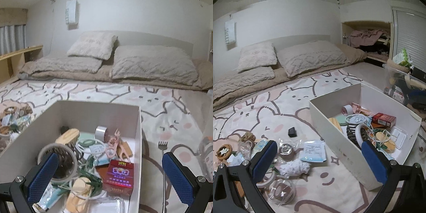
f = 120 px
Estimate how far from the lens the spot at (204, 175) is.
21.9 cm
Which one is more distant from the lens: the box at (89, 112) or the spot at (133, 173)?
the box at (89, 112)
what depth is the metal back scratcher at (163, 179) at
23.4 cm
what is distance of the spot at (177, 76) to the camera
75.7 cm
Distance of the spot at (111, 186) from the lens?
18.7 cm
